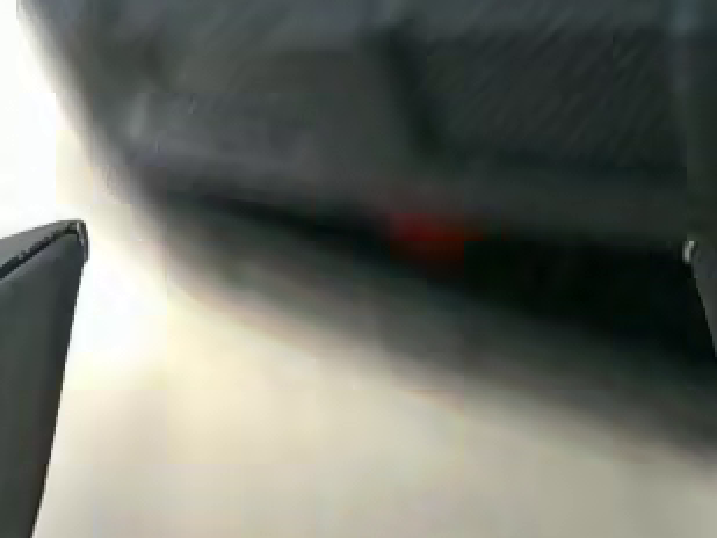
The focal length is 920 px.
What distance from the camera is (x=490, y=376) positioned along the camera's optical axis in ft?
0.42

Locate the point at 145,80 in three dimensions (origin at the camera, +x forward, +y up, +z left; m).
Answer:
(0.116, 0.025, 0.028)

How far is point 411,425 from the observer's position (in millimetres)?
127

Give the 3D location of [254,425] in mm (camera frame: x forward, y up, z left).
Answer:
(130, -22, 15)

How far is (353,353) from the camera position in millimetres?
135

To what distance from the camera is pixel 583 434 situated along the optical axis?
120mm

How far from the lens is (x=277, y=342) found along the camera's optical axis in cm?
13.7

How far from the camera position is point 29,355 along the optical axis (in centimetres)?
8.3

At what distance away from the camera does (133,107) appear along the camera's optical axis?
0.12 m

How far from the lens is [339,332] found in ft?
0.45

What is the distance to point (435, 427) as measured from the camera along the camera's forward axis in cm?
12.7

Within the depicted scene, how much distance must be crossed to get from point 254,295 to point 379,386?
2.5 cm

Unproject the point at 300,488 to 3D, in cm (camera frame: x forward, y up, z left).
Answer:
(12.3, -2.9, 0.8)
